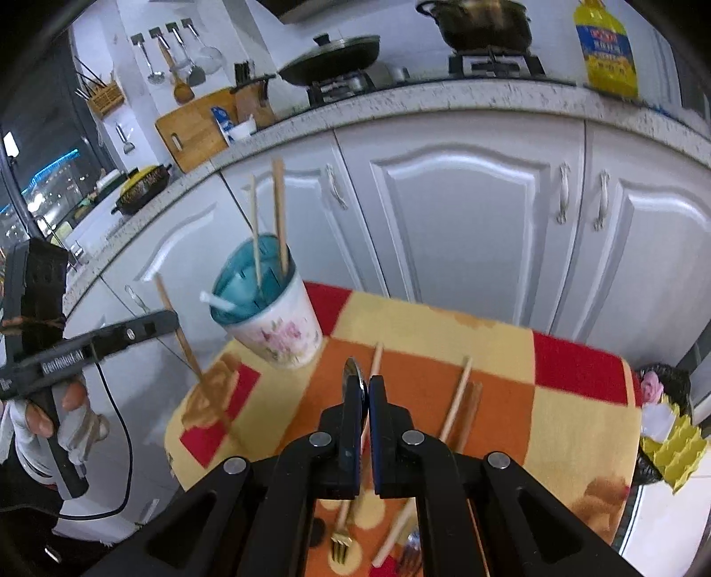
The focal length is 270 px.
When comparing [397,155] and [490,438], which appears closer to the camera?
[490,438]

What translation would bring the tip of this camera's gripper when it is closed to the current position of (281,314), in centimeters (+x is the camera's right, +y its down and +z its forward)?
(-8.5, -3.7, 15.8)

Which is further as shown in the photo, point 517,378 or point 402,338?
point 402,338

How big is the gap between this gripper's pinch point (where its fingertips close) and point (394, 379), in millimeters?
183

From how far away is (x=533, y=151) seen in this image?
297 mm

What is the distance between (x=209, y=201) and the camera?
0.688 meters

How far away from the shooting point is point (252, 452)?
28.7cm

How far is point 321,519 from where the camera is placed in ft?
0.703

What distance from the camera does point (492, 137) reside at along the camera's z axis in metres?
0.319

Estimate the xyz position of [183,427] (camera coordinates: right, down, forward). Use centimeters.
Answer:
(-27.4, 17.6, 33.9)

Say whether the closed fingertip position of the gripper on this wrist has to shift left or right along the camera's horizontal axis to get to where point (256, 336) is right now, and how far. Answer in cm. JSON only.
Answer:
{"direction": "left", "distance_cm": 11.5}

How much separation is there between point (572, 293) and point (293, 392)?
0.557 m

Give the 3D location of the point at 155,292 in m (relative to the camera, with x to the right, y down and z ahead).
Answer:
(-0.570, -0.064, 0.614)

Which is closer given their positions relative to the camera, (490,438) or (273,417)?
(490,438)

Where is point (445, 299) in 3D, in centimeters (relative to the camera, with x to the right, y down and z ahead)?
(22.2, -3.8, 67.1)

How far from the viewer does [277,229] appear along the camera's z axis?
292mm

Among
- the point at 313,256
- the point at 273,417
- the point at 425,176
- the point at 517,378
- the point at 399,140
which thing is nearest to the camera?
the point at 517,378

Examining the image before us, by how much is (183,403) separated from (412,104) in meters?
0.603

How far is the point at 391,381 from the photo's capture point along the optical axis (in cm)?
30.3

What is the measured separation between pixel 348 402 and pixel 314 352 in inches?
10.77

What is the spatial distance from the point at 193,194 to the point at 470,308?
2.729 feet

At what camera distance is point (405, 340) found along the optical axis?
335mm

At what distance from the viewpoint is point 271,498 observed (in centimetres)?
5.3

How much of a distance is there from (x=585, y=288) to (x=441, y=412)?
1.421ft

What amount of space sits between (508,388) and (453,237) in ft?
1.170

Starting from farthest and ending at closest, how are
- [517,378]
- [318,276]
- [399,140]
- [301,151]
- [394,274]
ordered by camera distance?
1. [318,276]
2. [394,274]
3. [301,151]
4. [399,140]
5. [517,378]

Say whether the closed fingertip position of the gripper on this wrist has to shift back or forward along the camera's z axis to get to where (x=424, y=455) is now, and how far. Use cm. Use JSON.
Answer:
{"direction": "back", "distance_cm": 6.0}
